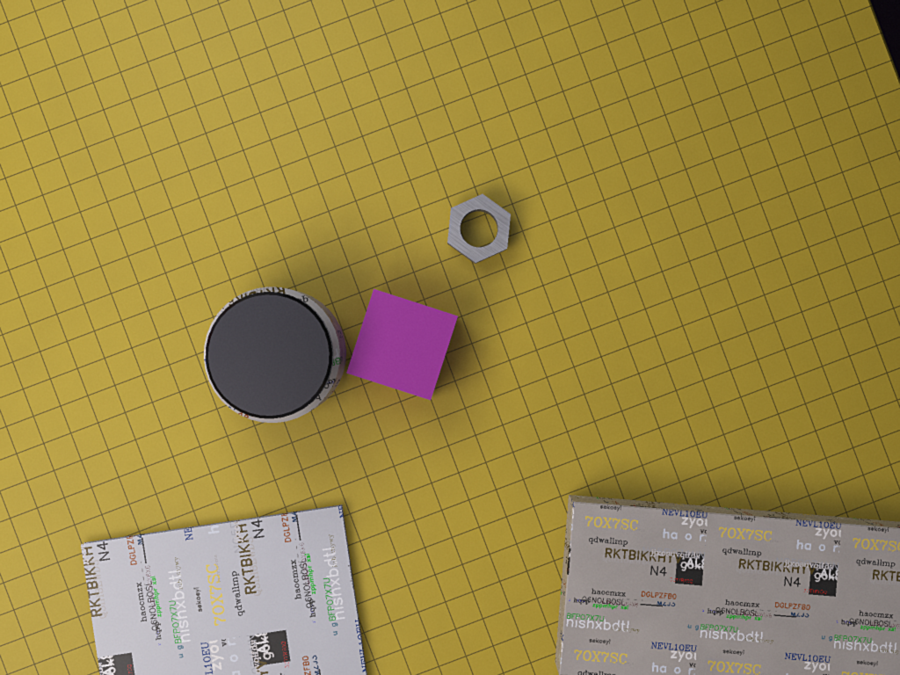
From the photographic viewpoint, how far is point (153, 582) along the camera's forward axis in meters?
1.188

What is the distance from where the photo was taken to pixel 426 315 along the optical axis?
1142mm

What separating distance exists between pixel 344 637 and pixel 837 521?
323 mm

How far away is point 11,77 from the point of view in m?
1.197

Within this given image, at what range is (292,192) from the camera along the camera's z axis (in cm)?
119.7

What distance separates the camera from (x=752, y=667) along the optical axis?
1.151 meters

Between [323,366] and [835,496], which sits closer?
[323,366]

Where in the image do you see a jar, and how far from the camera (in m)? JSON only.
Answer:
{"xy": [274, 354], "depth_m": 1.103}

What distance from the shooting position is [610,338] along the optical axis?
119.8 centimetres

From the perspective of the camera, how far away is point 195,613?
1.188 meters

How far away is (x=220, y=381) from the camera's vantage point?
110.3 centimetres

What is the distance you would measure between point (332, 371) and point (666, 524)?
23.1cm

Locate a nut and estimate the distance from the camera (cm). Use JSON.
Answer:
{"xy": [491, 210], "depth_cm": 117.7}

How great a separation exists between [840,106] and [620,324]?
0.202 m

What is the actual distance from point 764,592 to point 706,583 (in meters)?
0.037

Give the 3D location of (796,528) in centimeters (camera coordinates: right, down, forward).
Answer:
(21.7, 12.0, 115.1)

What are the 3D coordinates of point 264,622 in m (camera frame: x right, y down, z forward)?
(-0.120, 0.184, 1.188)

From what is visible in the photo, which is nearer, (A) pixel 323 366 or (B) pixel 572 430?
(A) pixel 323 366

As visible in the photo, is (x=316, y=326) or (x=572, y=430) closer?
(x=316, y=326)
